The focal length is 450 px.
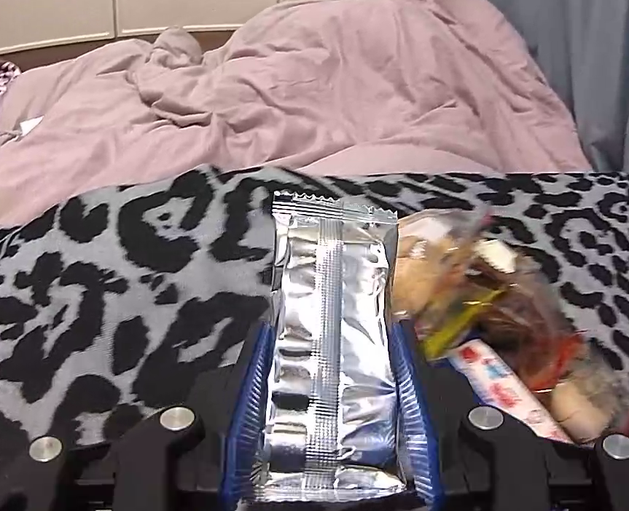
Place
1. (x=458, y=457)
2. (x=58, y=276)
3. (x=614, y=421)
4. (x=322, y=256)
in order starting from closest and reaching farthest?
1. (x=458, y=457)
2. (x=322, y=256)
3. (x=614, y=421)
4. (x=58, y=276)

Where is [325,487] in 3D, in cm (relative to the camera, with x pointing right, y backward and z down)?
(0.2, -9.5, 5.4)

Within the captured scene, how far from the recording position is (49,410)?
0.174m

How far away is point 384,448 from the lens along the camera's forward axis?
0.320 ft

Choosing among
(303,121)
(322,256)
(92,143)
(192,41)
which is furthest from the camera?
(192,41)

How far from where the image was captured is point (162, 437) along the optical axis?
7.5 cm

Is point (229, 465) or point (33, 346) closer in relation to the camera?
point (229, 465)

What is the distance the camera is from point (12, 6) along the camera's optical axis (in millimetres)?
855

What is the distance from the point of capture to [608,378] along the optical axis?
19.2 centimetres

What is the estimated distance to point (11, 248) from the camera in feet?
0.775

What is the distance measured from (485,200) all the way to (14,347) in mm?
333

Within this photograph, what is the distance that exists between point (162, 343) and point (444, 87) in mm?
685

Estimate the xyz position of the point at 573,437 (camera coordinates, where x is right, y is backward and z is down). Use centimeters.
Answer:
(12.4, -17.9, 9.1)

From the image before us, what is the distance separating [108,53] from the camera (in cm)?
83.9

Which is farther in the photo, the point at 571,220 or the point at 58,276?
the point at 571,220

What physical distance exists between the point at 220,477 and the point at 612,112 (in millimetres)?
870

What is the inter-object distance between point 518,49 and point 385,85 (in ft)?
1.343

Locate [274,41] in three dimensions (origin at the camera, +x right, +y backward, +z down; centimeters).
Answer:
(-8.5, -83.8, -43.3)

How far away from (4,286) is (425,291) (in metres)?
0.229

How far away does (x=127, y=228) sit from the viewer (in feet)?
0.864

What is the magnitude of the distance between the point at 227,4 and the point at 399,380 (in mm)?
1188

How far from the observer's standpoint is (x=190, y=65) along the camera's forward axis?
92.0 centimetres

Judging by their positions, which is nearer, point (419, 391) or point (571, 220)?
point (419, 391)
